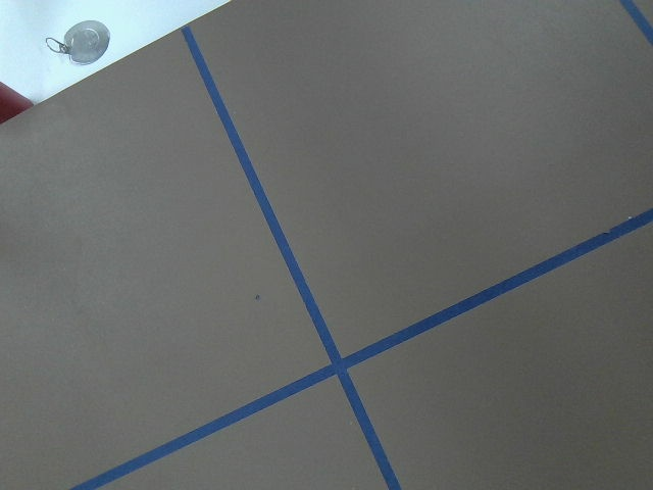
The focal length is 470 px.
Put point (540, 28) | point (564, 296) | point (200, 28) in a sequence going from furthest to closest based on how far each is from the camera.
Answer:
point (200, 28) → point (540, 28) → point (564, 296)

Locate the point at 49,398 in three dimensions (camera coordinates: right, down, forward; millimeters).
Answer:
(-275, 151, 469)

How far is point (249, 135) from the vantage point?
0.486 metres

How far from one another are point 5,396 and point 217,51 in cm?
41.8

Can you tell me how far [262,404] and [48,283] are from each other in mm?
259

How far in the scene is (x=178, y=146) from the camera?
1.625ft

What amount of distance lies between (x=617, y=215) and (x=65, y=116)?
0.569 metres

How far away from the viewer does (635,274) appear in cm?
41.3

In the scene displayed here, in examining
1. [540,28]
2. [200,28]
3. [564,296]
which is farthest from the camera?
[200,28]

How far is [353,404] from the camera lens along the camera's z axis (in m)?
0.428

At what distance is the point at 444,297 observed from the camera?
0.432 meters

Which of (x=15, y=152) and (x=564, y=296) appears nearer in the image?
(x=564, y=296)

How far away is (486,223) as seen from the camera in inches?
17.25

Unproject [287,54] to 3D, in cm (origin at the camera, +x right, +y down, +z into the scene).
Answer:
(-4.1, -20.1, 49.5)

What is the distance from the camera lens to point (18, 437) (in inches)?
18.39

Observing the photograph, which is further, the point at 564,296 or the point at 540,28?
the point at 540,28

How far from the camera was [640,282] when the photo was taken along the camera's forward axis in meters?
0.411

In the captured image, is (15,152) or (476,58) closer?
(476,58)

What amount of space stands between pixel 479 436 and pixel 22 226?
0.503 meters

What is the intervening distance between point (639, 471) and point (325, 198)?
0.356 meters

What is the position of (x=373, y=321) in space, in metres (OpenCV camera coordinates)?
(0.044, 0.068, 0.438)

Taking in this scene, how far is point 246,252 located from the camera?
46.6 centimetres

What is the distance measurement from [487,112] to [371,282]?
197 millimetres
